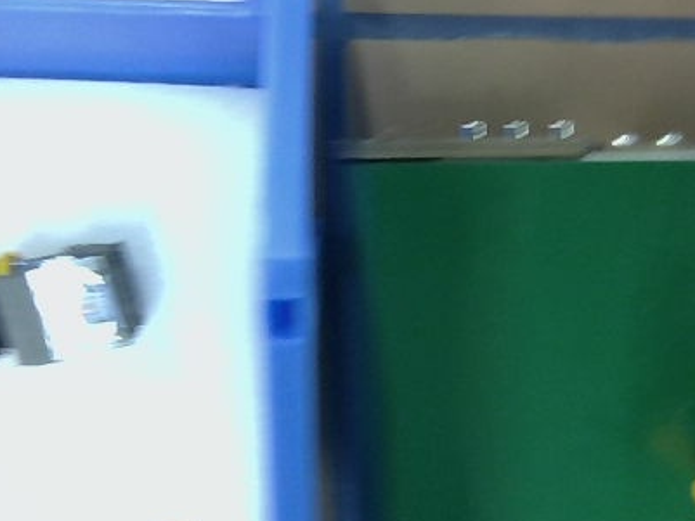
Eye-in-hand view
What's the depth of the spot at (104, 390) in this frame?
Approximately 338 millimeters
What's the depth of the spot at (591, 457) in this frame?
Approximately 306 millimeters
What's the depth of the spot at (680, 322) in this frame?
Approximately 294 millimeters
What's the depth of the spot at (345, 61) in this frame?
Approximately 327 millimeters
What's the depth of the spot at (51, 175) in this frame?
Approximately 318 millimeters
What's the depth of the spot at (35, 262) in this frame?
Approximately 316 millimeters
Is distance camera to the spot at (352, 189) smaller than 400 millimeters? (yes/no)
Yes
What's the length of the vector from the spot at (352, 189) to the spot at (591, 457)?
Approximately 138 millimeters
